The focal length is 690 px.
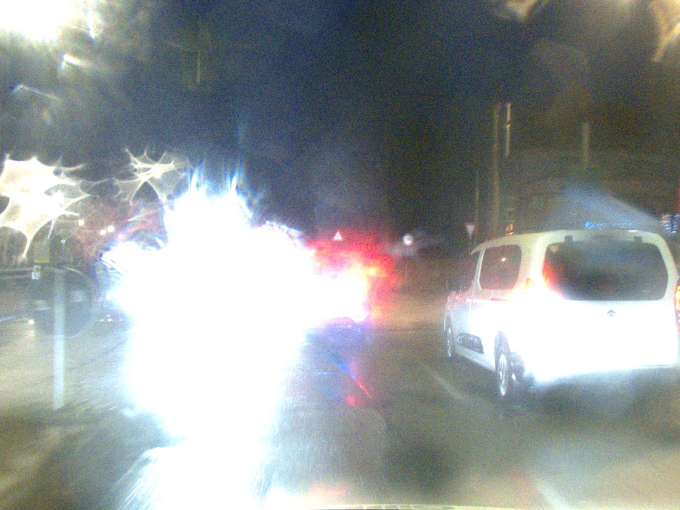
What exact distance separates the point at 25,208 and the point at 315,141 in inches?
612

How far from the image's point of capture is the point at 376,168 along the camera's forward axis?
39220mm

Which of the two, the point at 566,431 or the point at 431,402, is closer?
the point at 566,431

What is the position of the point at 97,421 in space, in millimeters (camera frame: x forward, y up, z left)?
(6220, -1415, 2165)

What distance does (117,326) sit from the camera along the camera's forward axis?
6179 millimetres

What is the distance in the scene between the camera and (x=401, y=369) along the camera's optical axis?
1081cm

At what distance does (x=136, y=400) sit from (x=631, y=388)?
5.47 meters

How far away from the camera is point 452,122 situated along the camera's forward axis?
121ft

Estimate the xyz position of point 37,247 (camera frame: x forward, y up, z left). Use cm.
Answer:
(2941, 30, 1276)

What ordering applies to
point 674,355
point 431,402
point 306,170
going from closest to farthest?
point 674,355 → point 431,402 → point 306,170

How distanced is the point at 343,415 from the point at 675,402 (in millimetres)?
7041

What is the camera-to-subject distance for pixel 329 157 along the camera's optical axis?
36.6m

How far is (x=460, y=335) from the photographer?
31.8 ft

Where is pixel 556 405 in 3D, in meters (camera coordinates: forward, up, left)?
(6.12, -1.29, -1.95)

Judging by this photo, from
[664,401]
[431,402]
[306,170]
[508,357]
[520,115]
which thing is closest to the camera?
[664,401]

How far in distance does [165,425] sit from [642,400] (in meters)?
4.57

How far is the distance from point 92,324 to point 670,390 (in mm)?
5194

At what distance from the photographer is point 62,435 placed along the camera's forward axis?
19.1 feet

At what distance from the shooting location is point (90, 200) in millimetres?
40946

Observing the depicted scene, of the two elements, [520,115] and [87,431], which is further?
[520,115]

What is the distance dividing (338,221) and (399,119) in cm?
1513

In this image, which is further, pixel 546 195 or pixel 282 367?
pixel 546 195

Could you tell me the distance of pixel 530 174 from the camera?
41805 millimetres
